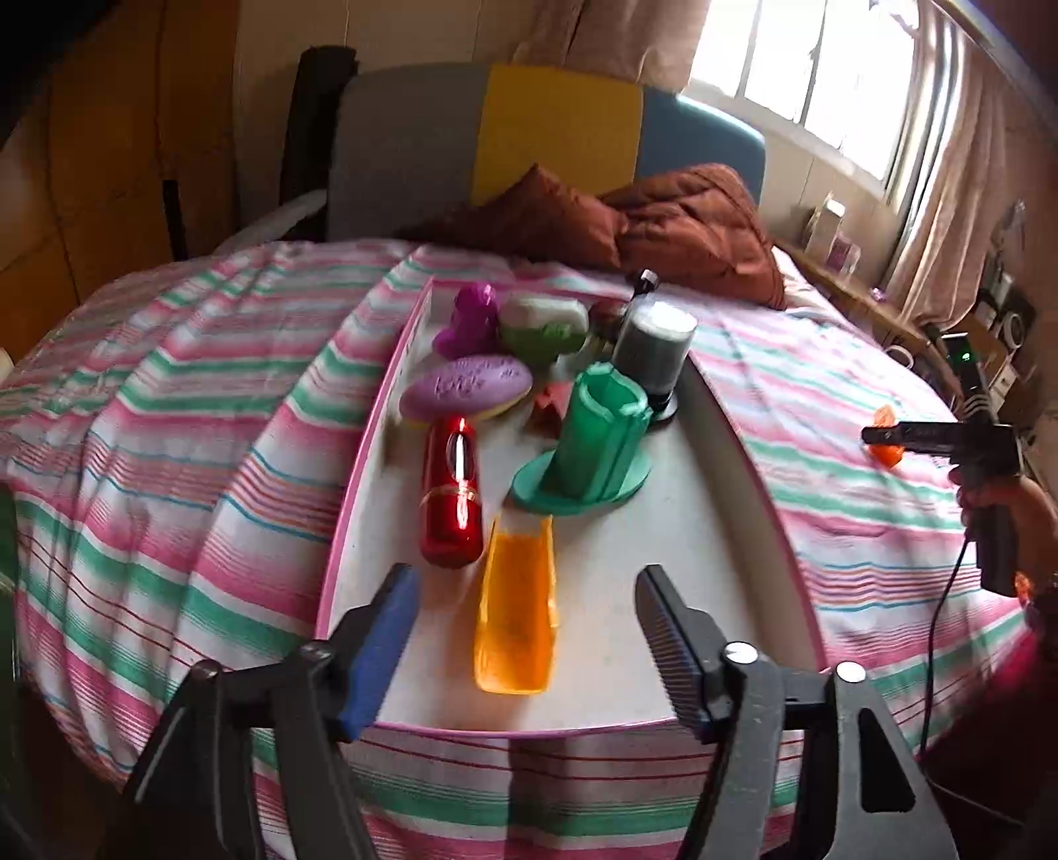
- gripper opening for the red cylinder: 2.3 centimetres
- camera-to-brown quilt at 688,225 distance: 44.3 centimetres
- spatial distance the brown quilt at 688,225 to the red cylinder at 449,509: 50.6 centimetres
